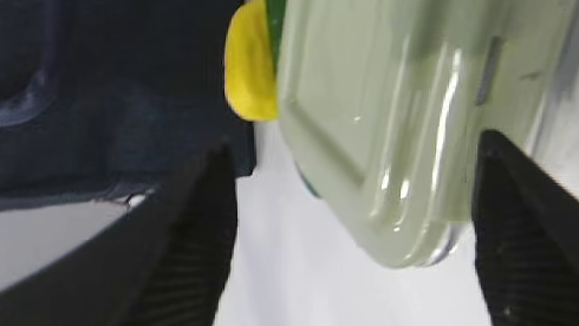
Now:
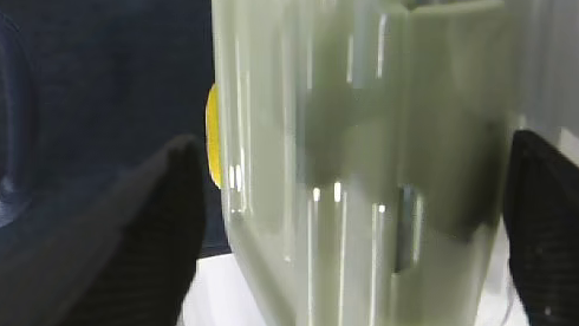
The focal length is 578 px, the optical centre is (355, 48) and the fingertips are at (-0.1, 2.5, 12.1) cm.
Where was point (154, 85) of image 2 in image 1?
[173, 9]
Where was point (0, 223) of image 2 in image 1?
[24, 117]
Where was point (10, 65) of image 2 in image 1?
out of view
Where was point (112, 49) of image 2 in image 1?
out of view
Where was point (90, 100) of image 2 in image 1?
[112, 15]
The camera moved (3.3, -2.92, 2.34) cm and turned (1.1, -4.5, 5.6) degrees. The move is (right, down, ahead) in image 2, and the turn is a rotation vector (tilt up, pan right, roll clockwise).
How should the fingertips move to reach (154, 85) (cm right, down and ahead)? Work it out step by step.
Same point in image 1: (173, 9)
Lens distortion: small
With the camera's turn undone = (173, 9) rotated by (-1.1, 4.5, -5.6) degrees = (220, 36)
Parallax in x = 220 − 154 = 66 px
Pixels from centre = 220 − 355 = -135 px
Depth = (focal length × move right − pixels from centre × move ahead) / parallax = (578 × 3.3 − (-135) × 2.34) / 66 = (1907.4 − (-315.9)) / 66 = 2223.3 / 66 = 33.7 cm
Right of the camera = (x − centre x) × depth / focal length = (154 − 355) × 33.7 / 578 = -11.7 cm
Down from the camera = (y − centre y) × depth / focal length = (85 − 48) × 33.7 / 578 = 2.2 cm
From the fingertips = (right, down, depth) − fingertips = (-11.7, 2.2, 33.7) − (-0.1, 2.5, 12.1) = (-11.6, -0.3, 21.6) cm
Is that point where the fingertips would close? no
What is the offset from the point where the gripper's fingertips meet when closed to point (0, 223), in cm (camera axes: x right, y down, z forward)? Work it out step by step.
Same point in image 1: (24, 117)
Lens distortion: small
With the camera's turn undone = (24, 117) rotated by (-1.1, 4.5, -5.6) degrees = (89, 154)
Parallax in x = 89 − 0 = 89 px
Pixels from centre = 89 − 355 = -266 px
Depth = (focal length × move right − pixels from centre × move ahead) / parallax = (578 × 3.3 − (-266) × 2.34) / 89 = (1907.4 − (-622.44)) / 89 = 2529.84 / 89 = 28.4 cm
Right of the camera ≈ -17.3 cm
Down from the camera ≈ 8.5 cm
From the fingertips = (right, down, depth) − fingertips = (-17.3, 8.5, 28.4) − (-0.1, 2.5, 12.1) = (-17.2, 6.0, 16.3) cm
Is that point where the fingertips would close? no
